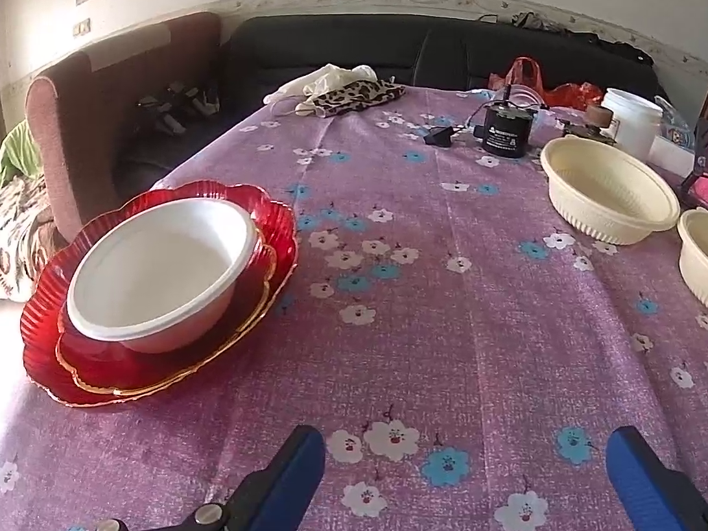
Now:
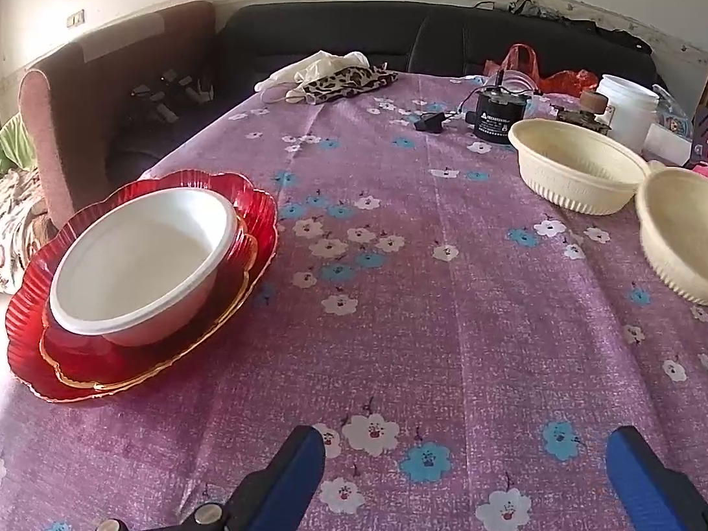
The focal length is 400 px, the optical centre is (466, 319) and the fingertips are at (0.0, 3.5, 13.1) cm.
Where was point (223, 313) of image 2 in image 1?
[244, 322]
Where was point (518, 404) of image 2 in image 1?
[533, 411]
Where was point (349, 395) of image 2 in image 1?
[369, 402]
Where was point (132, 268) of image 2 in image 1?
[149, 276]
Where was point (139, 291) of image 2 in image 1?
[157, 299]
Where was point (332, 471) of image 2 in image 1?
[354, 476]
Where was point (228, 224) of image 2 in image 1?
[248, 234]
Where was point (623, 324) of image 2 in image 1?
[632, 333]
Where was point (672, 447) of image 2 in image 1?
[681, 450]
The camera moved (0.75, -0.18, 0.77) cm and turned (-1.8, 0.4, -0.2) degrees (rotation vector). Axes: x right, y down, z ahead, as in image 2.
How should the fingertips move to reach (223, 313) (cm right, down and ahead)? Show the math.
In image 1: (244, 322)
Lens distortion: too large to triangulate
Estimated depth ≈ 17.9 cm
Right of the camera ≈ -12.6 cm
Down from the camera ≈ -0.3 cm
Offset = (right, down, depth) - fingertips = (-12.6, -0.3, 17.9) - (0.0, 3.5, 13.1) = (-12.6, -3.8, 4.8) cm
Between the fingers? no
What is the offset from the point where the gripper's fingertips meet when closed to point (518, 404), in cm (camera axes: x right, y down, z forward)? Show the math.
In image 1: (533, 411)
Lens distortion: too large to triangulate
Estimated depth ≈ 20.9 cm
Right of the camera ≈ 2.8 cm
Down from the camera ≈ 4.6 cm
Offset = (right, down, depth) - fingertips = (2.8, 4.6, 20.9) - (0.0, 3.5, 13.1) = (2.8, 1.1, 7.8) cm
Between the fingers? no
